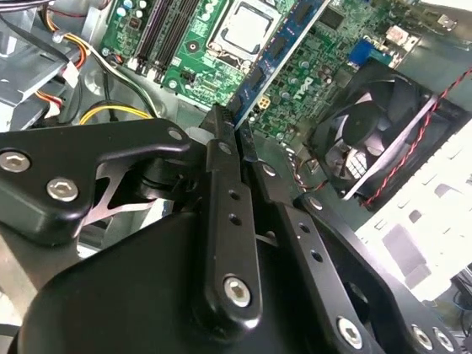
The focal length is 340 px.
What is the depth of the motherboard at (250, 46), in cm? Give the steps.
Real size ~ 28.5 cm
Endpoints: (102, 46), (413, 46)
Size in pixels = 413 - 102 = 311 px
Depth = focal length * real size / size in pixels = 340 * 28.5 / 311 = 31.2 cm
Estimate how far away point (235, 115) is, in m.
0.163
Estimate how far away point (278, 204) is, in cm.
10.3
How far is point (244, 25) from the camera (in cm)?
30.9
